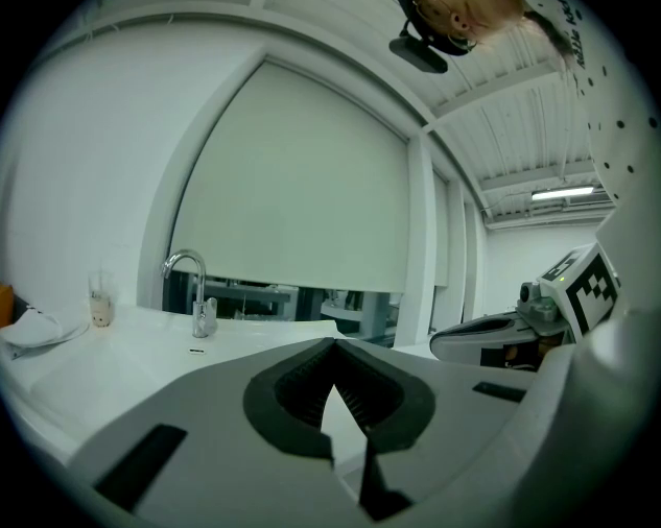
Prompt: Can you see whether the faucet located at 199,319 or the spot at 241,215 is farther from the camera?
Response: the spot at 241,215

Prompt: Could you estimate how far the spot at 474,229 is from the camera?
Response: 1.581m

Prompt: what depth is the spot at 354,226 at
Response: 0.832m

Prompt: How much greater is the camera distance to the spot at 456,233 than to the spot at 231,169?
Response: 0.871m

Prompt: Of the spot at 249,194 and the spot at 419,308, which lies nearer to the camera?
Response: the spot at 249,194

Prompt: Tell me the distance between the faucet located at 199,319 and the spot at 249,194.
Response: 0.497m

